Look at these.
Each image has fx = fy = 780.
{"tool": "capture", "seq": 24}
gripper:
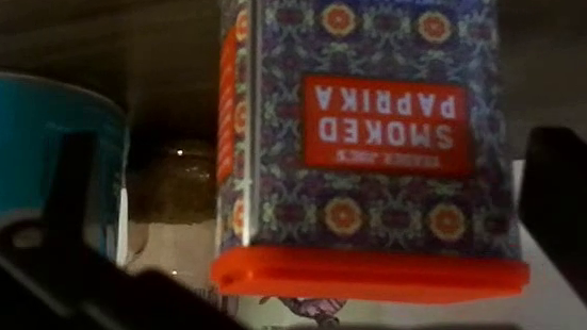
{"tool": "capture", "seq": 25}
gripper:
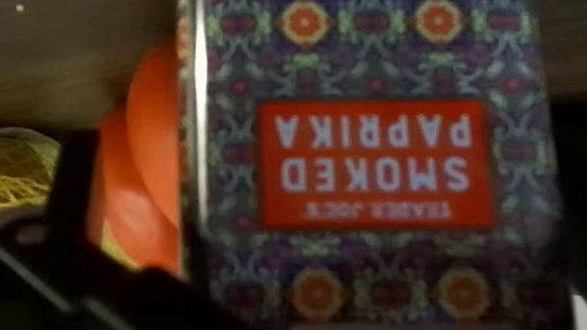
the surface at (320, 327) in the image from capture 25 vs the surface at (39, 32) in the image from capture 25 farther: surface at (39, 32) in the image from capture 25
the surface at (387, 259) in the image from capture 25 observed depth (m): 0.128
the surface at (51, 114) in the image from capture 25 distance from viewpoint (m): 0.274
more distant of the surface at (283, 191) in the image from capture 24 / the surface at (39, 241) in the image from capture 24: surface at (283, 191) in the image from capture 24
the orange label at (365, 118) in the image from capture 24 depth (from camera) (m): 0.167
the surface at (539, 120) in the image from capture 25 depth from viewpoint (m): 0.135
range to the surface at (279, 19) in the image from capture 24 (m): 0.169
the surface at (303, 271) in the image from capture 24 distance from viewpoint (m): 0.158
